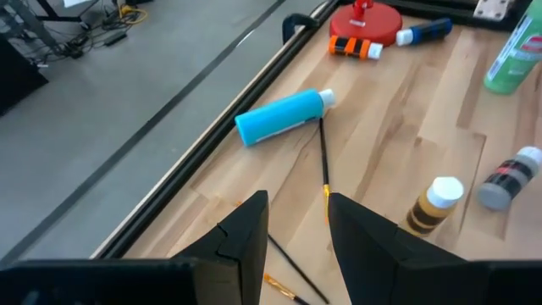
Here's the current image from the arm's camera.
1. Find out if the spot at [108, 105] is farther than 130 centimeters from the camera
Yep
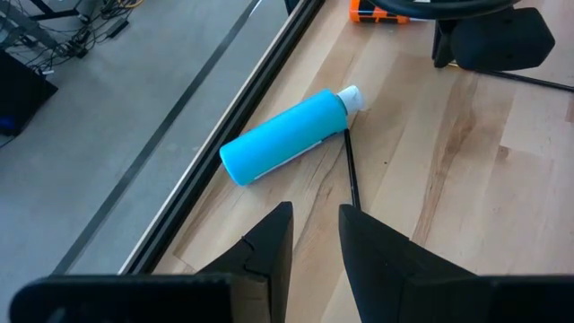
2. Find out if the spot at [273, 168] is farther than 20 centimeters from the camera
Yep
